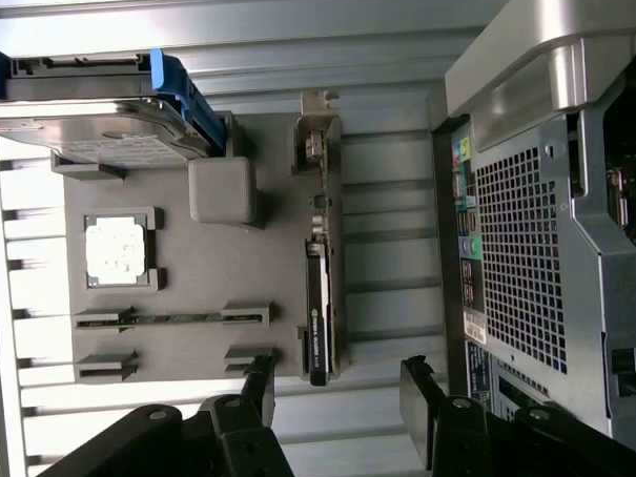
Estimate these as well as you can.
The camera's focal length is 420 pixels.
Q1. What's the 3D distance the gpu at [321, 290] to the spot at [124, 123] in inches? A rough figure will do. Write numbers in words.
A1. Five inches

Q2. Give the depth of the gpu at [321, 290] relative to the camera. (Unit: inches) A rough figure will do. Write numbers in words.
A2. Ten inches

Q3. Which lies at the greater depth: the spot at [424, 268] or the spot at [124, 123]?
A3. The spot at [424, 268]

